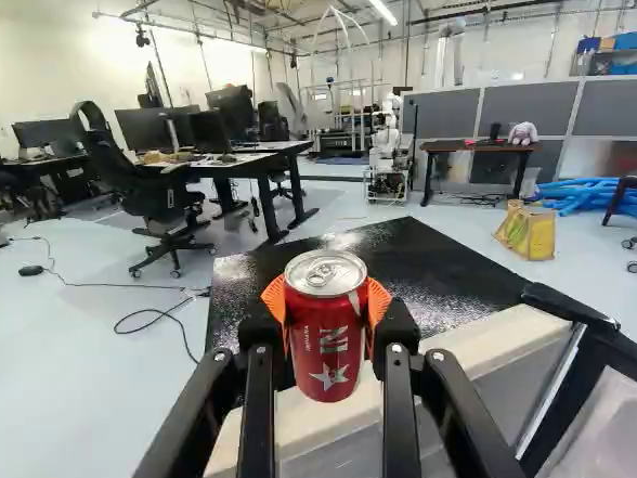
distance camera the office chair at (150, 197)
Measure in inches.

That's 71.1 inches.

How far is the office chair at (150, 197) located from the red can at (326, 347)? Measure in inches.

Close to 79.9 inches.

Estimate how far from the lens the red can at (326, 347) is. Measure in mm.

171 millimetres or so.

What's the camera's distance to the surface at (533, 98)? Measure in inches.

Roughly 102.4 inches.

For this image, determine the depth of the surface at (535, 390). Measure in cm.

35.7 centimetres, roughly.

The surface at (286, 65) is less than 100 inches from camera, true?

no

